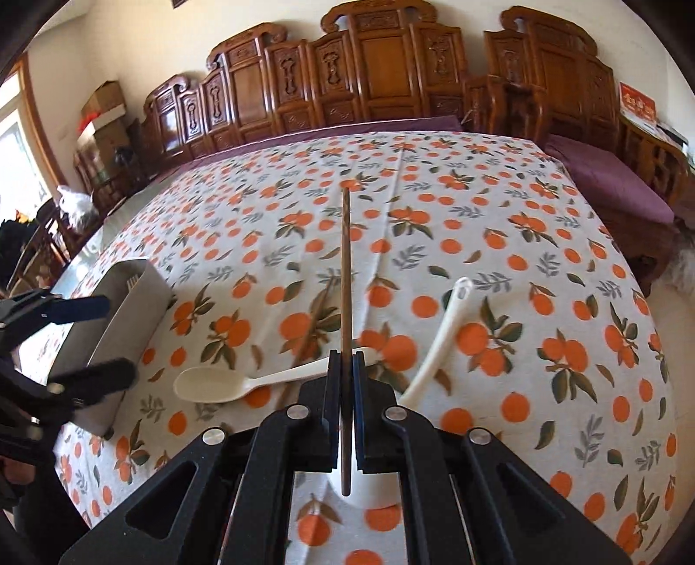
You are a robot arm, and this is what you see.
From where the picture was taken, point (415, 275) is about 22.7 centimeters away.
The front-to-back separation from point (310, 298) back to point (205, 150) is 111.4 centimeters.
Relative to the camera, point (326, 99) is deeper than point (316, 223) by 72.8 centimeters.
Looking at point (532, 217) and point (173, 116), what sits nearer the lens is point (532, 217).
